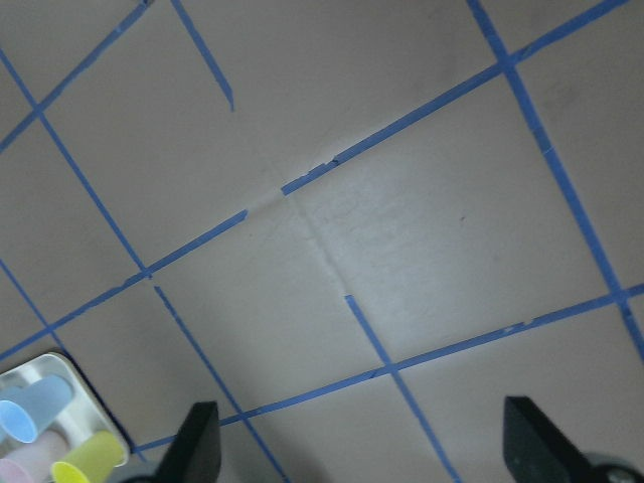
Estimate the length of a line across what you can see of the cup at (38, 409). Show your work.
True size ≈ 6.6 cm
Opposite edges: (20, 391), (51, 422)
Apparent size = sqrt((51 - 20)^2 + (422 - 391)^2) = 44 px
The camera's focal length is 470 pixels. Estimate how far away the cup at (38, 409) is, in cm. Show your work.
Depth = focal length * true size / apparent size = 470 * 6.6 / 44 = 70.5 cm
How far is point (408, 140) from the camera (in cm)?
44.9
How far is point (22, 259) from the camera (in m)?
0.687
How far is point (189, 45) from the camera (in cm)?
48.7
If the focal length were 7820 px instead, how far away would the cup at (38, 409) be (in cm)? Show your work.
Depth = focal length * true size / apparent size = 7820 * 6.6 / 44 = 1173.0 cm
